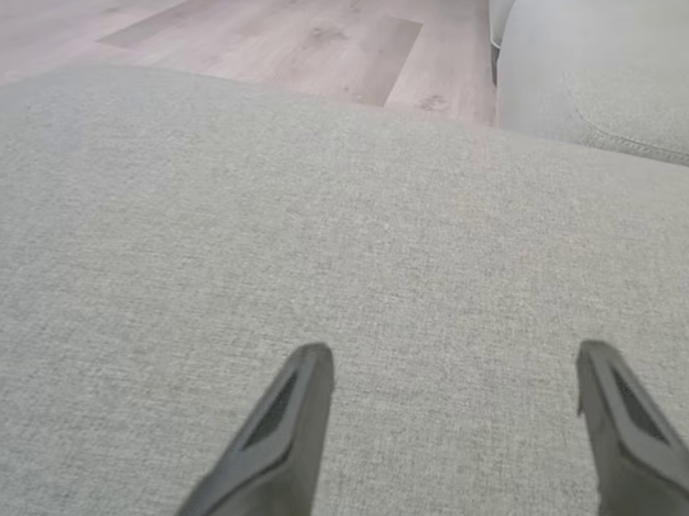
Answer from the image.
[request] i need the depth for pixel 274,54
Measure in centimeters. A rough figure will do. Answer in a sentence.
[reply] Pixel 274,54 has a depth from the camera of 178 cm.
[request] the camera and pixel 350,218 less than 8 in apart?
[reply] No
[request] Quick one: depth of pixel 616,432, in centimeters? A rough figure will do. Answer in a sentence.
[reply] The distance from the camera to pixel 616,432 is 8 cm.
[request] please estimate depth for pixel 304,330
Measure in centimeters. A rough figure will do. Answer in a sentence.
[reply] Looking through the camera, pixel 304,330 is about 24 cm away.
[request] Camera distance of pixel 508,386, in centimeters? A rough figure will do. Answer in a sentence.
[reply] Measured from the camera, pixel 508,386 is 22 cm away.
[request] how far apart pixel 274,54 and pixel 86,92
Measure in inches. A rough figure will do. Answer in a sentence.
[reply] The direct distance between pixel 274,54 and pixel 86,92 works out to 56 in.
